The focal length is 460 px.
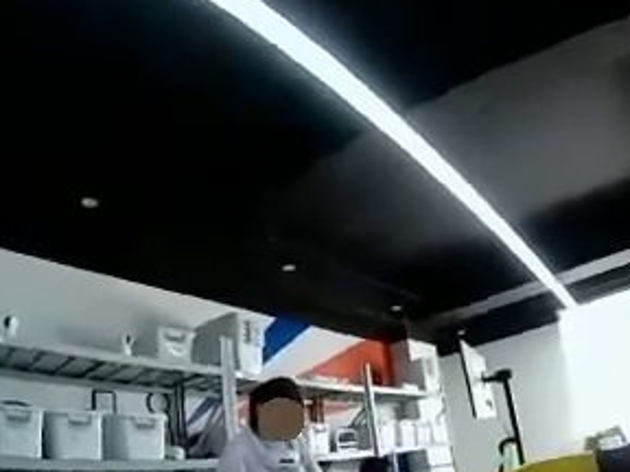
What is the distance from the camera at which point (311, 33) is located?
1.674 meters

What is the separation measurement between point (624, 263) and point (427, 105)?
3.374 meters

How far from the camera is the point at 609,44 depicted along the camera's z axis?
2.154 meters

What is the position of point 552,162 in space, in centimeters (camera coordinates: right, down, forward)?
(173.1, -61.7, 312.2)

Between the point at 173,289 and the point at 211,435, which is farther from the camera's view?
the point at 173,289

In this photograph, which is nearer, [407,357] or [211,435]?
[211,435]

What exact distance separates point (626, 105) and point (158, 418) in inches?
140.17

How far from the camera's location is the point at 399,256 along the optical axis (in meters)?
4.035

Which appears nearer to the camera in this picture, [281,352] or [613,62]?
[613,62]

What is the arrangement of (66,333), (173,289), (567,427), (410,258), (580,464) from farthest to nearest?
1. (567,427)
2. (410,258)
3. (173,289)
4. (66,333)
5. (580,464)

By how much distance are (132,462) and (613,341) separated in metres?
5.193

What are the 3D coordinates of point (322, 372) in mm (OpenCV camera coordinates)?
(63, 1370, 4528)

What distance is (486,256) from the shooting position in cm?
426.5

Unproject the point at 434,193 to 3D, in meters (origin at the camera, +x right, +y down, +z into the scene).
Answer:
(0.856, -0.326, 3.304)

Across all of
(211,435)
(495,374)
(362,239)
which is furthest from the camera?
(362,239)

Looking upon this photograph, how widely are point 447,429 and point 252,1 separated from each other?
4.768 metres

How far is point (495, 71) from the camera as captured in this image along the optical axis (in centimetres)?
240.5

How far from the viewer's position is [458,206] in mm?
3458

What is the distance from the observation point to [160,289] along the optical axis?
3404 millimetres

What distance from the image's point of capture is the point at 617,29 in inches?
80.68

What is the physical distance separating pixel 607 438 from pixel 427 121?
297.8 centimetres

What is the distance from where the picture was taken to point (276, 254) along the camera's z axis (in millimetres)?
3630

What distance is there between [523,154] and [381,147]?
1.066 metres
